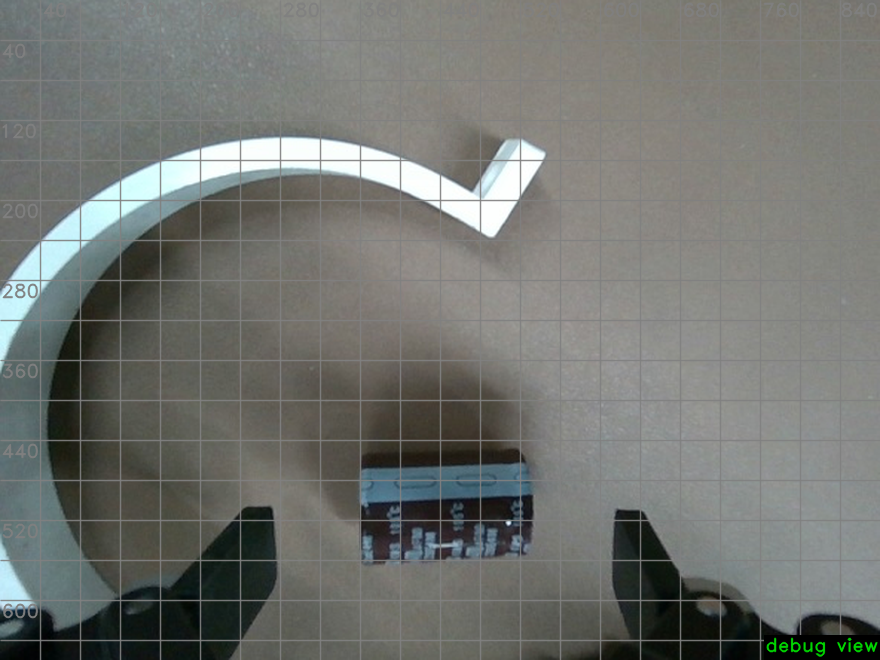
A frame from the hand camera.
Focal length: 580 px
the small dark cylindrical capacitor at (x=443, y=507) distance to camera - 14 cm
